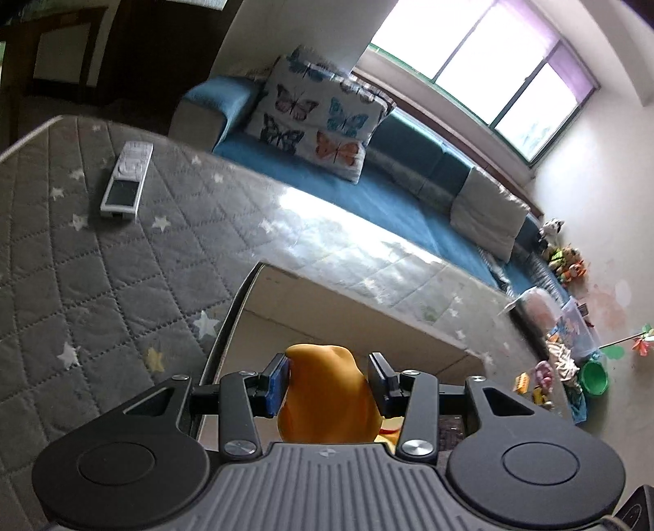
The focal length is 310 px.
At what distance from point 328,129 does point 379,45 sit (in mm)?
1321

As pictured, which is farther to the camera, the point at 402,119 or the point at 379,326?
the point at 402,119

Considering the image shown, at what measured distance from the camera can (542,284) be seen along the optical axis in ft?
6.176

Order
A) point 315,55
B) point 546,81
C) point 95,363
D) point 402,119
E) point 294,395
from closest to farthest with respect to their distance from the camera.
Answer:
point 294,395 → point 95,363 → point 315,55 → point 402,119 → point 546,81

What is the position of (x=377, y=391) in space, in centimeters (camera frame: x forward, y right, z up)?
(11.8, 1.9, -4.2)

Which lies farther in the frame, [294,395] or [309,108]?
[309,108]

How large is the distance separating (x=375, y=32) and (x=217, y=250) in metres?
1.738

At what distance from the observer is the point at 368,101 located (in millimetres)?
1290

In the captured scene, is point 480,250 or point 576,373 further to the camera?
point 480,250

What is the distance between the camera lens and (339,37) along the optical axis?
4.199ft

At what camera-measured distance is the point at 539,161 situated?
7.673 ft

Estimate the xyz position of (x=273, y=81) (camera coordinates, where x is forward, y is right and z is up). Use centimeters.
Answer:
(119.4, -26.8, 98.9)

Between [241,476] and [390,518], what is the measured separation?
0.031 meters

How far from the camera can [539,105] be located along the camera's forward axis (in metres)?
1.965

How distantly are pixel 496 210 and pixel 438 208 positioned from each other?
42.2 cm

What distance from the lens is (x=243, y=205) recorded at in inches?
15.34

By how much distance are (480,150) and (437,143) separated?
0.956 metres

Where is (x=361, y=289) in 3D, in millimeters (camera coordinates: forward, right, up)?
(400, 41, -2)

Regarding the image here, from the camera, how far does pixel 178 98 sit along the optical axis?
1491 mm

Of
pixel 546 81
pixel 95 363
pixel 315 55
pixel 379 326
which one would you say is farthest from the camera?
pixel 546 81

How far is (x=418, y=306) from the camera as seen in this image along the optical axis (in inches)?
17.49

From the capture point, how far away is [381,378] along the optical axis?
0.115m

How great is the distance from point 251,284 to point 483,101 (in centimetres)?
286.2
